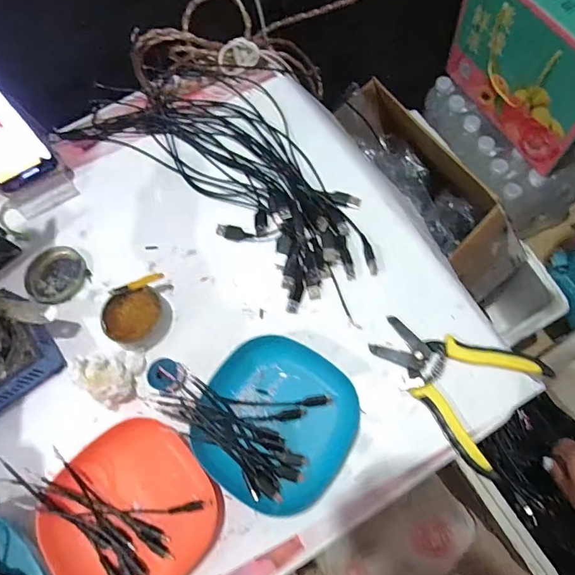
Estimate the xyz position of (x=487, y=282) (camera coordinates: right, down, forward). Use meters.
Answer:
(0.346, -0.009, 0.695)

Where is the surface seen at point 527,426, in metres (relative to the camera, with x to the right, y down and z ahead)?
(0.363, 0.208, 0.603)

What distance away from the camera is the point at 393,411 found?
0.398 m

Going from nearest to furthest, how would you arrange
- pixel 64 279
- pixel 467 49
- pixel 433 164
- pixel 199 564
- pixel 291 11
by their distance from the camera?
pixel 199 564 < pixel 64 279 < pixel 291 11 < pixel 433 164 < pixel 467 49

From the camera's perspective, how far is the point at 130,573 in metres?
0.373

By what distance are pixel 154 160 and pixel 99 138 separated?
91mm

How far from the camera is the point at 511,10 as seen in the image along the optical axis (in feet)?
2.107

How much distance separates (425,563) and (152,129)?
58.2cm

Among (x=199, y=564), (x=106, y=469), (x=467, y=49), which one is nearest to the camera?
(x=199, y=564)

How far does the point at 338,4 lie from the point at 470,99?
0.389 m

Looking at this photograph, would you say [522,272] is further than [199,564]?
Yes

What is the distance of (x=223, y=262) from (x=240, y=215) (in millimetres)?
60

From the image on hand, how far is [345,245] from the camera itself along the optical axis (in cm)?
45.7

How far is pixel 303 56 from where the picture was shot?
62.2cm

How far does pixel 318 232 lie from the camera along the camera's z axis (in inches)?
18.12

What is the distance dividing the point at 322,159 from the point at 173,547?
43.1 cm

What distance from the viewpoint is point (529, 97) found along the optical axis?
694mm

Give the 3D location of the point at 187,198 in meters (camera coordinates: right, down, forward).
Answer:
(-0.118, -0.107, 0.519)

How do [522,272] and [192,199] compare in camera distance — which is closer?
[192,199]

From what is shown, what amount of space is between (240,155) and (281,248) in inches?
5.58

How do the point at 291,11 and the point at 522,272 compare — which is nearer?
the point at 291,11

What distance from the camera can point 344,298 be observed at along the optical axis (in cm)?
44.2

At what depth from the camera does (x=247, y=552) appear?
37.1 centimetres
